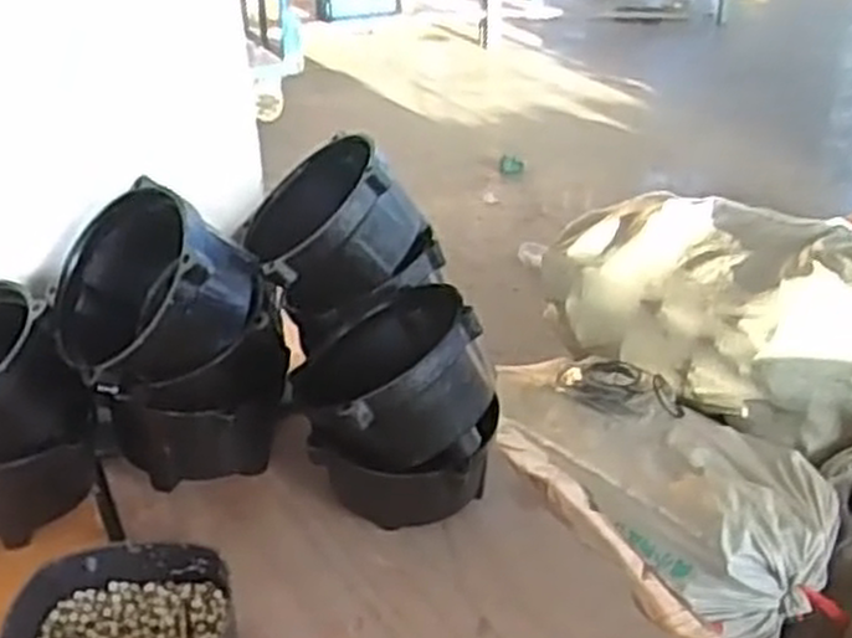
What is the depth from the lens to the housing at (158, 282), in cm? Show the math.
Opposite edges: (217, 230), (87, 380)
Real size across the view ≈ 13.3 cm
Size in pixels = sqrt((217 - 87)^2 + (380 - 230)^2) = 198 px
Focal length ≈ 950 px
Distance = focal length * real size / size in pixels = 950 * 13.3 / 198 = 63.8 cm
